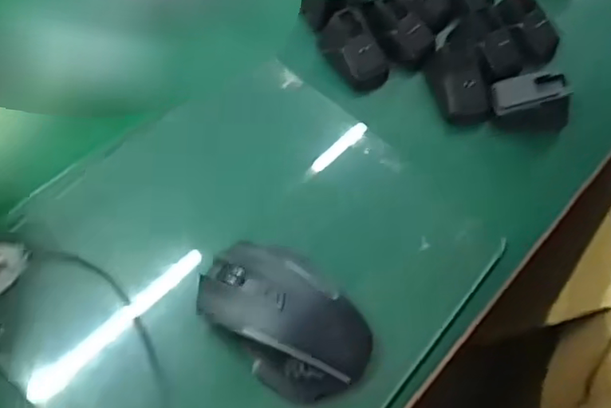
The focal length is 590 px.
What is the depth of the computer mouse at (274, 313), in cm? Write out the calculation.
Endpoints: (212, 259), (359, 381)
True span ≈ 12.6 cm
Apparent span = sqrt((359 - 212)^2 + (381 - 259)^2) = 191 px
Distance = focal length * true span / apparent span = 590 * 12.6 / 191 = 38.9 cm
